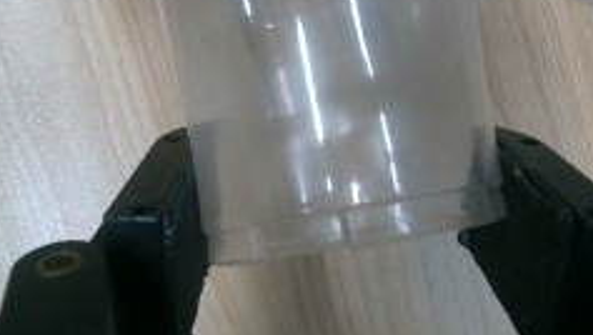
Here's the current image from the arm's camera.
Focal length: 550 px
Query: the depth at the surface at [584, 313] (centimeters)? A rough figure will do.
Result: 7
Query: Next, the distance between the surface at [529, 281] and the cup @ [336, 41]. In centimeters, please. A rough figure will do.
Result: 4
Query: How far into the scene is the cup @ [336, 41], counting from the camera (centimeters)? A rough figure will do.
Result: 7
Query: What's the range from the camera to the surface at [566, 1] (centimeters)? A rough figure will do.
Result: 17
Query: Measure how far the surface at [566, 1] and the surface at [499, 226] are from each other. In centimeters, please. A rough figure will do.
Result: 12
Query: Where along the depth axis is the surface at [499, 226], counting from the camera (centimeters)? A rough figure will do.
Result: 9
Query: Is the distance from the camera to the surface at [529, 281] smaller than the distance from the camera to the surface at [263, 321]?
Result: Yes
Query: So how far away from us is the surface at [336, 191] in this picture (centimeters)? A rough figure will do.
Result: 8
